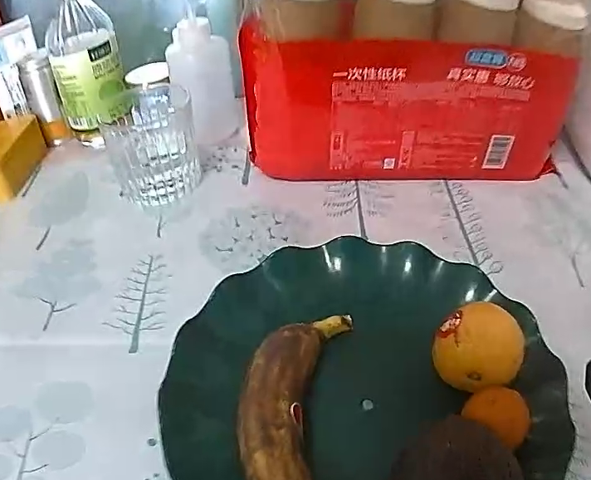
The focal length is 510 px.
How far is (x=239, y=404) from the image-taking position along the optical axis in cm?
28.6

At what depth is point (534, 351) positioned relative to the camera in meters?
0.293

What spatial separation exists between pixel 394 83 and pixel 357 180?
0.360ft

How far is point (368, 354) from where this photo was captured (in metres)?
0.312

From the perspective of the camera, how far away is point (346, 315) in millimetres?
324

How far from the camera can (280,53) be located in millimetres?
361

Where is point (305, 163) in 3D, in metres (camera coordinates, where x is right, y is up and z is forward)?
(0.008, 0.068, 0.445)

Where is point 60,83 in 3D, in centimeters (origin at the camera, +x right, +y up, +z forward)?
(-24.4, 17.9, 48.9)

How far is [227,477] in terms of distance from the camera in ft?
0.812

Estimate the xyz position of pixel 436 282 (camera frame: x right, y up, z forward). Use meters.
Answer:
(0.097, -0.027, 0.343)

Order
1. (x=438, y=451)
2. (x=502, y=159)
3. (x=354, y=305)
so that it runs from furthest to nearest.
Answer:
(x=502, y=159) > (x=354, y=305) > (x=438, y=451)

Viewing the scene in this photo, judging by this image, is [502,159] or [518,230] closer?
[518,230]

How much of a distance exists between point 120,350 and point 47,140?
0.343 metres

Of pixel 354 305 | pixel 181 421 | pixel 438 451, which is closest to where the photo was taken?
pixel 438 451

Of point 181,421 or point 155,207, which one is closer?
point 181,421

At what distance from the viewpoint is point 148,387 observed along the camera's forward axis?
30.8 cm

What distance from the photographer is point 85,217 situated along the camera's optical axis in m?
0.444

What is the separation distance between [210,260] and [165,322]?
6.6cm

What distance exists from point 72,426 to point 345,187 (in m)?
0.301

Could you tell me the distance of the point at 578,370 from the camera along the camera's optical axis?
30.7cm

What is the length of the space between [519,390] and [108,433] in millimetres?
255

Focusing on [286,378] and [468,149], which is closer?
[286,378]

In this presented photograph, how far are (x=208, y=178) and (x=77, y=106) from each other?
0.584ft
